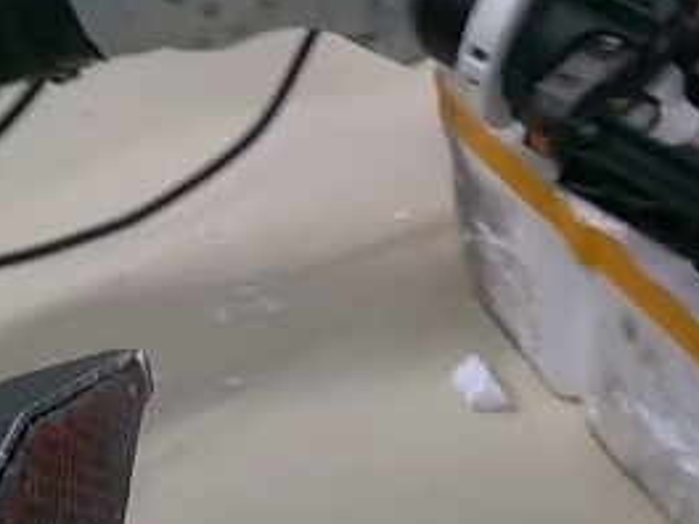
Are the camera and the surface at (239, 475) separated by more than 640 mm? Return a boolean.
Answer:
False
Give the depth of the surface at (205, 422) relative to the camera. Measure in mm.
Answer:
376
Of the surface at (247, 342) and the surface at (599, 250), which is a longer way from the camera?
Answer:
surface at (247, 342)
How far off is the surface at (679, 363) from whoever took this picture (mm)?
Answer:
281
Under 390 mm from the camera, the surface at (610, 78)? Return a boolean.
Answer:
True
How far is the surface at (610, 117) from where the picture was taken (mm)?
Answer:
275
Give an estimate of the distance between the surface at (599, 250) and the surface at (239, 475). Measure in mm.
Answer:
149
